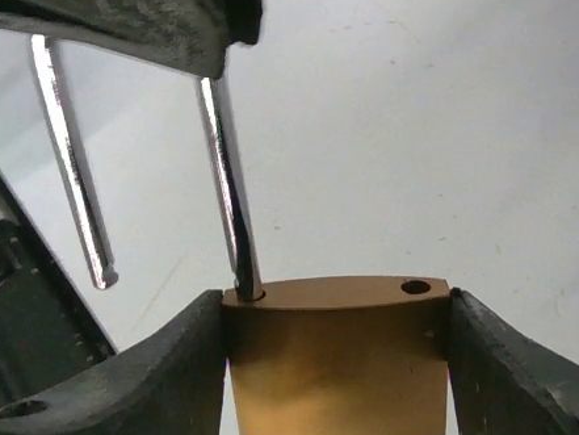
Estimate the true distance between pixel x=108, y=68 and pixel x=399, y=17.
Approximately 0.23 m.
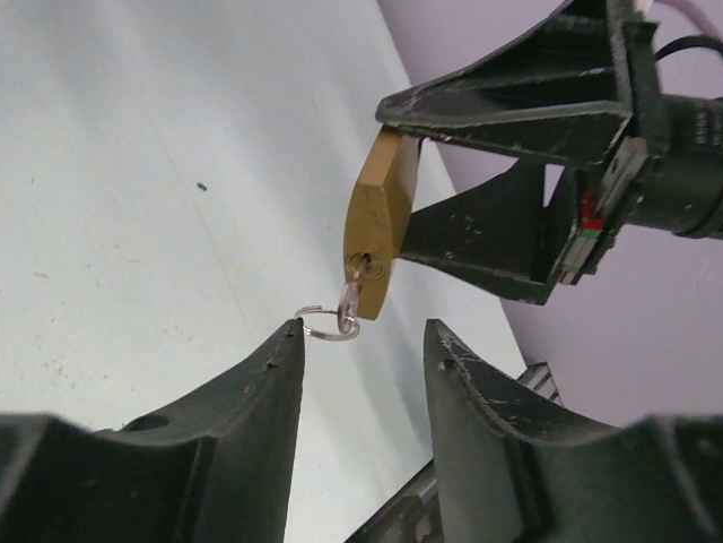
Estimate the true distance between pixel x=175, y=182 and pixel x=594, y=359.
Approximately 0.61 m.
